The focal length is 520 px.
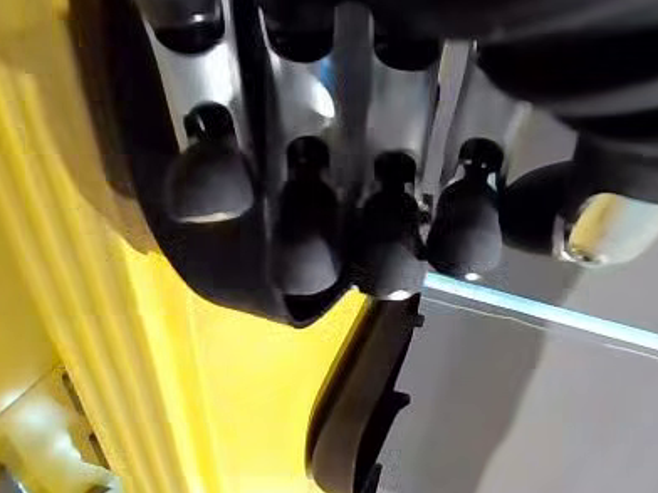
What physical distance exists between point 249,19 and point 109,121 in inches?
2.56

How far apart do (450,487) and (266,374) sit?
4.149 ft

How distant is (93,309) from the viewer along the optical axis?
207 millimetres

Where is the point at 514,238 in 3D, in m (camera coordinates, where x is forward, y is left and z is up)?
(0.114, -0.041, 0.002)

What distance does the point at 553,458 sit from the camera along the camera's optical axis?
1.191 metres

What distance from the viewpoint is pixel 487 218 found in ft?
0.357

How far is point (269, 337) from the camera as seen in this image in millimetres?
306

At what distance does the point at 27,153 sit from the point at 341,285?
0.372ft

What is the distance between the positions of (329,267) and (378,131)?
0.029m

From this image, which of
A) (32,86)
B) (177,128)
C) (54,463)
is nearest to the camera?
(177,128)

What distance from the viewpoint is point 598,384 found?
104.3 centimetres

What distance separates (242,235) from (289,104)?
0.119 ft

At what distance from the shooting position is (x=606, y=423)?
42.78 inches

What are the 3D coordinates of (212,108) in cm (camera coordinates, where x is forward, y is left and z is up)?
(10.5, 2.2, 2.6)

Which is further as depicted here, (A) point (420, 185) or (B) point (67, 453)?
(B) point (67, 453)

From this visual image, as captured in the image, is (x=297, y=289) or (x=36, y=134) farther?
(x=36, y=134)

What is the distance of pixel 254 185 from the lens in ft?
0.357

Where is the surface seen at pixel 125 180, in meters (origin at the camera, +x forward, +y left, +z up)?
(0.159, 0.059, 0.018)

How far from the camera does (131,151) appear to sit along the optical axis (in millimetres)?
136

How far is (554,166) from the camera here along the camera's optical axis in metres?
0.106

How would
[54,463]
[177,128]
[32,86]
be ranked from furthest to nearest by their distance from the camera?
[54,463]
[32,86]
[177,128]

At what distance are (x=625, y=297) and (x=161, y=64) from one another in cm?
102.2

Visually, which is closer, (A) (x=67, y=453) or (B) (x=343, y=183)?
(B) (x=343, y=183)
